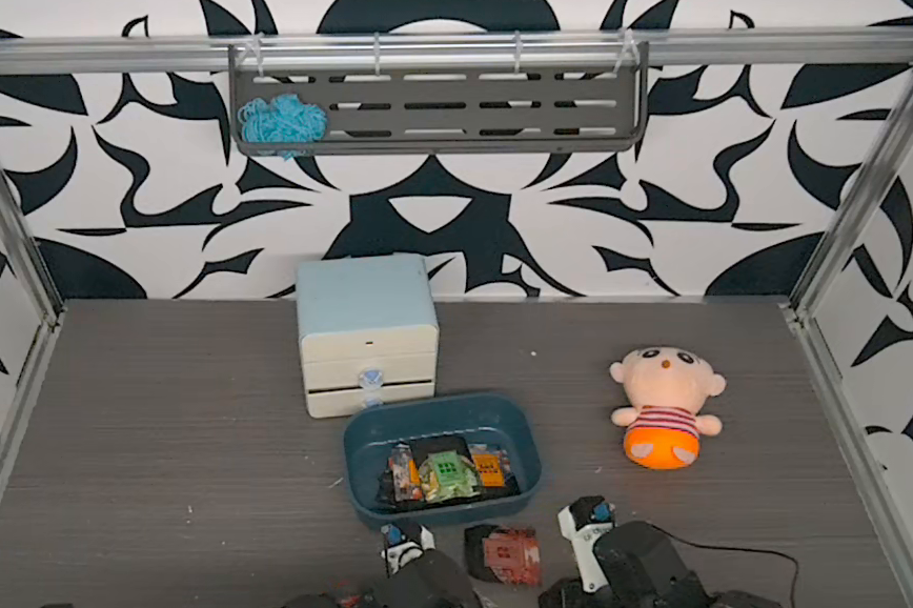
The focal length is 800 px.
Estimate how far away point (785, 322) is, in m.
1.218
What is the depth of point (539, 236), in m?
1.174
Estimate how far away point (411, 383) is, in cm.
106.2
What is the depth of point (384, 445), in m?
1.051
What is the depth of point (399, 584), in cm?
64.9
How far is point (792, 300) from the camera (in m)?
1.262
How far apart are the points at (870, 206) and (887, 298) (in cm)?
13.0
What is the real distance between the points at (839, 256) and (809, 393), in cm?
21.2
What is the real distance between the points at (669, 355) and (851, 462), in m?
0.291
